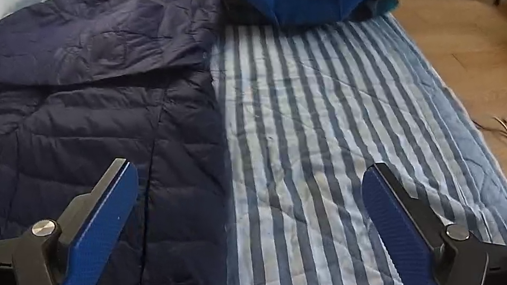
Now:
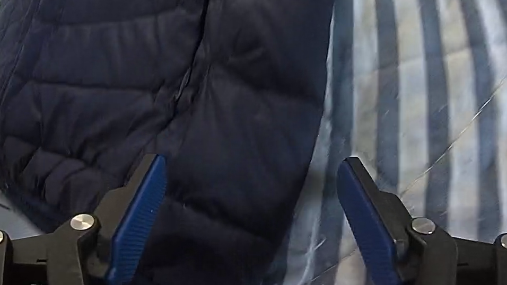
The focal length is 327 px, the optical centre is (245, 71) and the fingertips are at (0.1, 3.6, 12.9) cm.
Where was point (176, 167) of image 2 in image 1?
out of view
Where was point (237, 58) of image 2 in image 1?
[177, 283]
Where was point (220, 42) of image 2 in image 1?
[163, 273]
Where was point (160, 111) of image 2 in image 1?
out of view
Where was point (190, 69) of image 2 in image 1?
[140, 284]
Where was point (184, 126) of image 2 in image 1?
out of view
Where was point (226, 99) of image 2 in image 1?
out of view
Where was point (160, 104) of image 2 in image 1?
out of view
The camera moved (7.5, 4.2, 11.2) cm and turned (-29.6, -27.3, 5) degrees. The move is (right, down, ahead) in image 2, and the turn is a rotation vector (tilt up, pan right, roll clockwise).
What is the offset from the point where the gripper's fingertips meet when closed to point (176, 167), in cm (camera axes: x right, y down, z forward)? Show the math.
Same point in image 1: out of view, so can't triangulate
Estimated depth ≈ 12.5 cm
Right of the camera ≈ -2.8 cm
Down from the camera ≈ 3.8 cm
Offset = (right, down, depth) - fingertips = (-2.8, 3.8, 12.5) - (0.1, 3.6, 12.9) = (-2.9, 0.2, -0.4) cm
Between the fingers? maybe
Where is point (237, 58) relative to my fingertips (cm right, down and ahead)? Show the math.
Same point in image 1: (177, 283)
Lens distortion: too large to triangulate
Estimated depth ≈ 14.3 cm
Right of the camera = (x - centre x) * depth / focal length = (237 - 245) * 14.3 / 327 = -0.3 cm
Down from the camera = (y - centre y) * depth / focal length = (58 - 71) * 14.3 / 327 = -0.6 cm
Offset = (right, down, depth) - fingertips = (-0.3, -0.6, 14.3) - (0.1, 3.6, 12.9) = (-0.4, -4.2, 1.4) cm
Between the fingers? no
